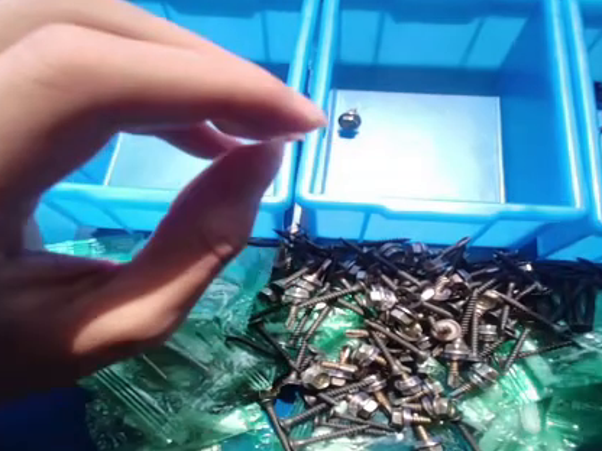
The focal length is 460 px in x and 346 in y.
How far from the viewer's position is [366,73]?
0.26 meters

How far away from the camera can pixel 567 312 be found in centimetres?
16.7

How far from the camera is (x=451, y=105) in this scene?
23.8 centimetres

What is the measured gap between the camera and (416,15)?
0.750 feet

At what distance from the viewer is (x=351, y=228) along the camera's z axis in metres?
0.20

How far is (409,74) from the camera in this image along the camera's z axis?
0.26 meters

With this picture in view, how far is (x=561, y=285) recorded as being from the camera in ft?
0.59
